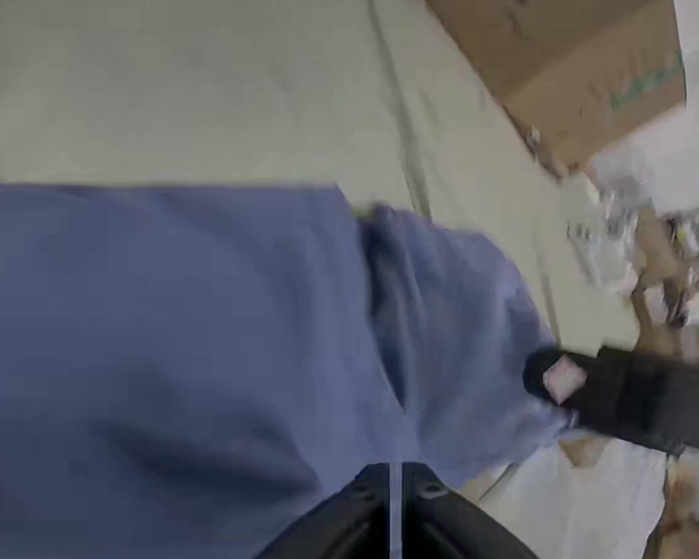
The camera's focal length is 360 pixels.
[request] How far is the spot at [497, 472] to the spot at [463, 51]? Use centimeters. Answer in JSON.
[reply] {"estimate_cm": 92.3}
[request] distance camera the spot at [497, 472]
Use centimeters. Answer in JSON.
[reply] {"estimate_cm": 22.2}
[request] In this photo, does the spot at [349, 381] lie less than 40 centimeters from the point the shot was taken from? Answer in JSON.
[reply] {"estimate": true}
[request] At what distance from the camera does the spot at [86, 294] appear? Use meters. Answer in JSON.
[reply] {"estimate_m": 0.115}
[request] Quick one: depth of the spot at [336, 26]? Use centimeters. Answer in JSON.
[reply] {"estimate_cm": 35.2}
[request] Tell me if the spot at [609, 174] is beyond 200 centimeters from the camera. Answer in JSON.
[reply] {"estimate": false}
